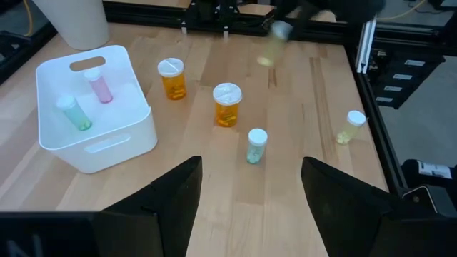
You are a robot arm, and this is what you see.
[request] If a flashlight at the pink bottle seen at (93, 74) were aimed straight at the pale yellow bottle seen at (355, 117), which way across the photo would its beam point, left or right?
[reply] right
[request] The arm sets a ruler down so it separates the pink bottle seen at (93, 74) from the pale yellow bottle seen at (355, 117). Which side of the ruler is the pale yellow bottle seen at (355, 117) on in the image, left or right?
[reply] right
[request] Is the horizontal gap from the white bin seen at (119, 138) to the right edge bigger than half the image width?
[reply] yes
